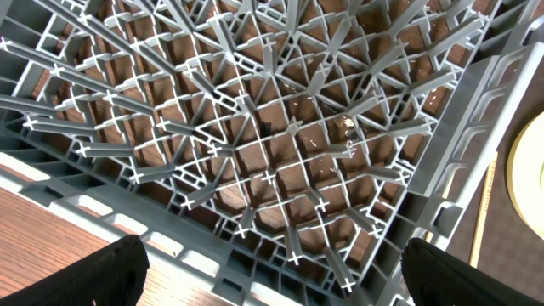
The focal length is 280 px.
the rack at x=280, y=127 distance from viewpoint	33.4 centimetres.
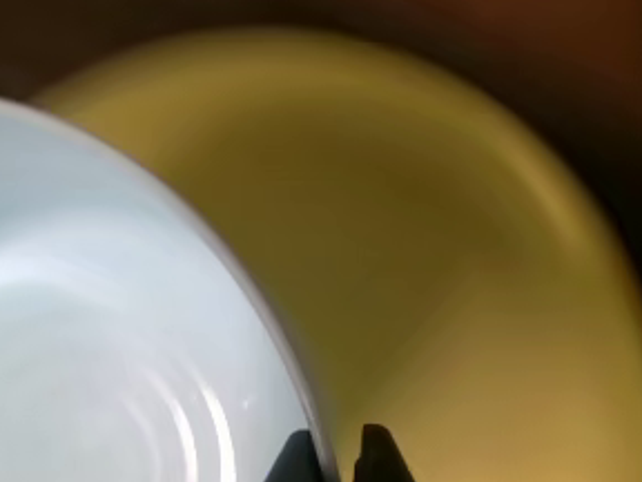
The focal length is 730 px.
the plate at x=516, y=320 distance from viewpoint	18.6 centimetres.
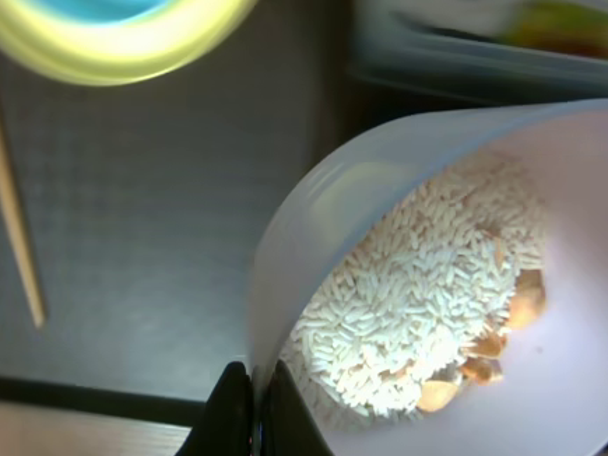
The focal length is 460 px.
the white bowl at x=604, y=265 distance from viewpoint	13.6 centimetres.
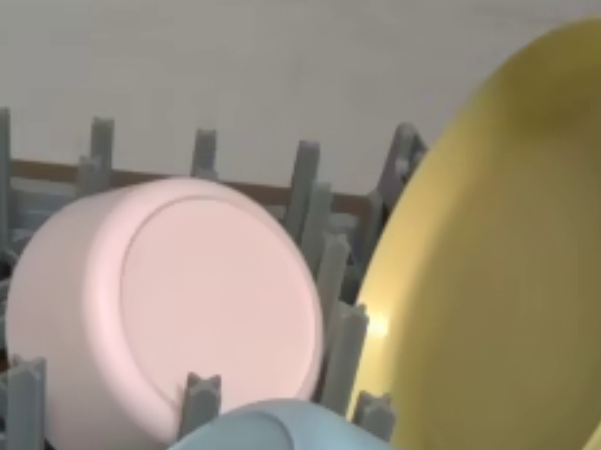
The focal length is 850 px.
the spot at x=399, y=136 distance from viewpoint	47.2 centimetres.
